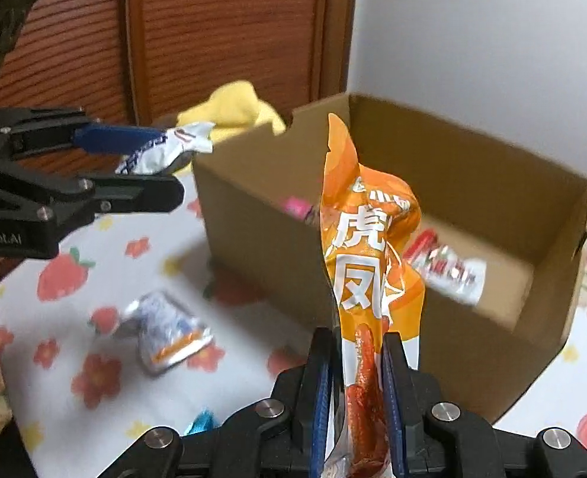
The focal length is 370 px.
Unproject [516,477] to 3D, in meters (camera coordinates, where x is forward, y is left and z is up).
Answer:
(0.055, -0.045, -0.052)

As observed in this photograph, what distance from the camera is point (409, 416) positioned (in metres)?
0.073

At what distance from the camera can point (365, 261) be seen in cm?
10.9

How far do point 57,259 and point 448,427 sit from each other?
45.8 centimetres

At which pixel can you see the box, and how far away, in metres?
[270,237], 0.263 metres

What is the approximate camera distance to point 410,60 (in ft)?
6.271

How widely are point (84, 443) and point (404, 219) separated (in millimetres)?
284

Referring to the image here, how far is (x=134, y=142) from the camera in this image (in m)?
0.204

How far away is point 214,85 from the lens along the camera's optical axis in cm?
98.5

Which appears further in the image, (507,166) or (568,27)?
(568,27)

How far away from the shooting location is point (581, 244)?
0.208 m

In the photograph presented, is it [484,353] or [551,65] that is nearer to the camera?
[484,353]

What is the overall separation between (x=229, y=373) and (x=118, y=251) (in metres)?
0.213

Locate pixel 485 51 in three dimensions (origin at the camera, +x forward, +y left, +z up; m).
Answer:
(1.568, -0.985, 1.025)

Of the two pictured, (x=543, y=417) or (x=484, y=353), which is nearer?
(x=484, y=353)

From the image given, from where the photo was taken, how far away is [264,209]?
0.815 ft

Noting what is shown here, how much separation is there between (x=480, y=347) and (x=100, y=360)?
301 millimetres

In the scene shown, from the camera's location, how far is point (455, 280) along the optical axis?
1.047 ft
